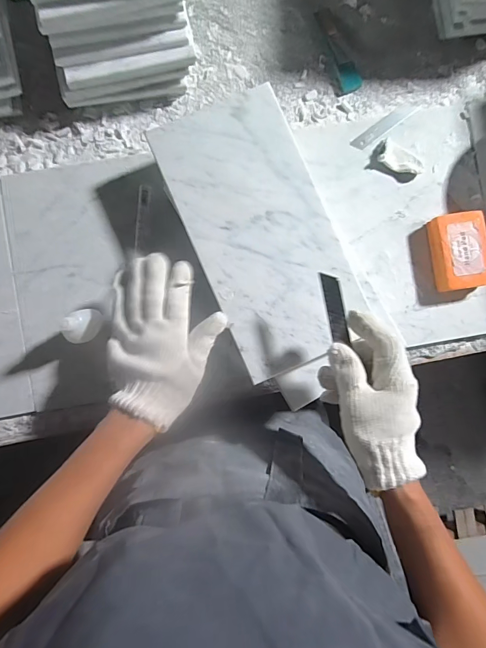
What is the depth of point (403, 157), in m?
0.488
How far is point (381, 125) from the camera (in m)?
0.501
